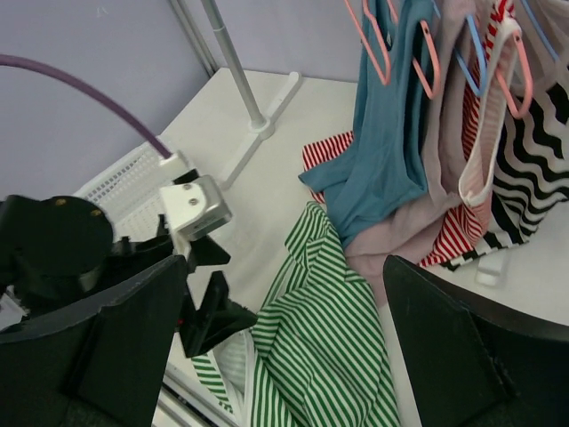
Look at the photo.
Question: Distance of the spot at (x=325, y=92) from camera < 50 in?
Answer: Yes

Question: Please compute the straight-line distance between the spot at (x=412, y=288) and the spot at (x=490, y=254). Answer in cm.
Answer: Approx. 46 cm

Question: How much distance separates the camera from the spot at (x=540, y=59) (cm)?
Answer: Approx. 32 cm

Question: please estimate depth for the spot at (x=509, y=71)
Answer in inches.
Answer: Approx. 11 in

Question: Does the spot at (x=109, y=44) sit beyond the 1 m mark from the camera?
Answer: No

